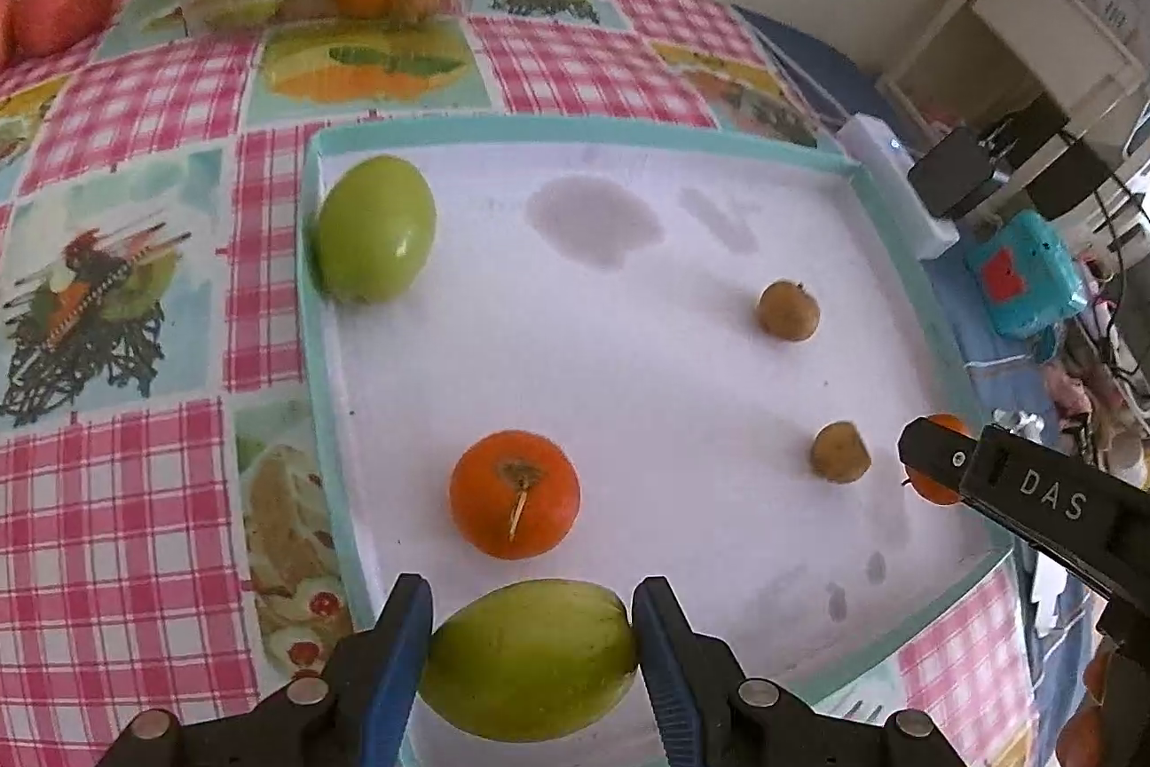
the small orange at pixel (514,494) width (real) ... 1.4 inches
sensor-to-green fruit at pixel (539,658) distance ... 3.8 inches
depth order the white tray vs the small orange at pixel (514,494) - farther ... the white tray
